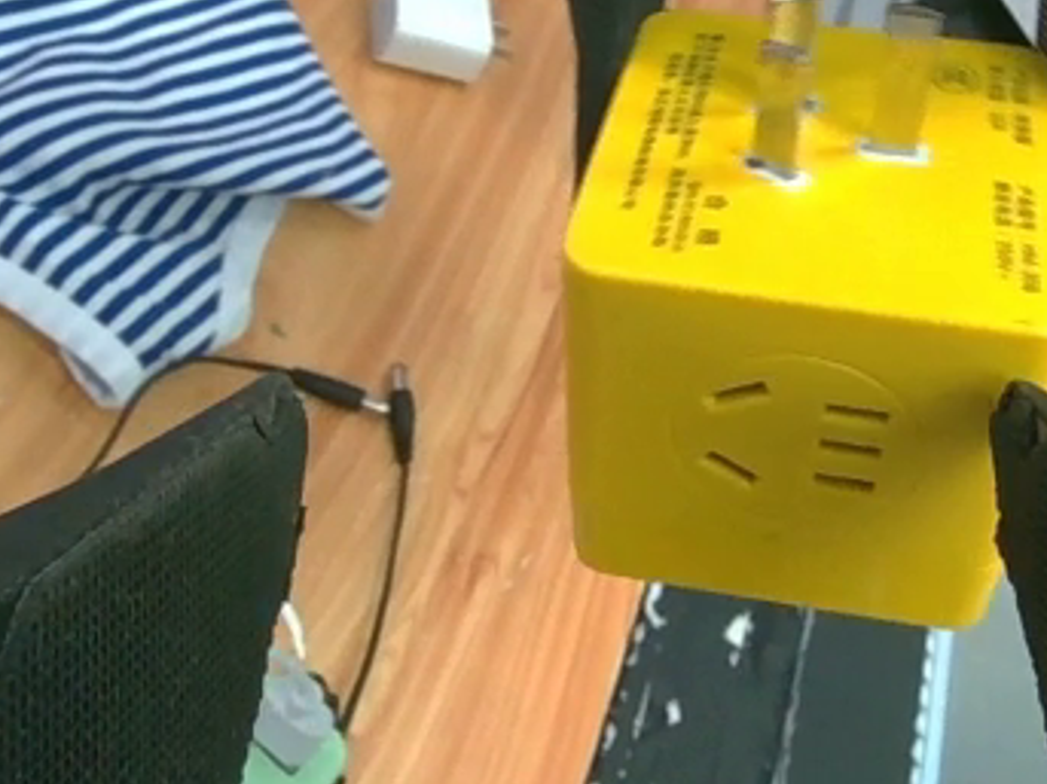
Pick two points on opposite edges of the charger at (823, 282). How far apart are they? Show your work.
Actual size ≈ 7.8 cm
Edge pixels: (769, 600), (867, 32)
Size in the image = √((867 − 769)² + (600 − 32)²) = 576 px
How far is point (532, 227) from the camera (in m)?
0.54
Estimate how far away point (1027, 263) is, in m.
0.15
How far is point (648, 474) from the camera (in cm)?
16.7
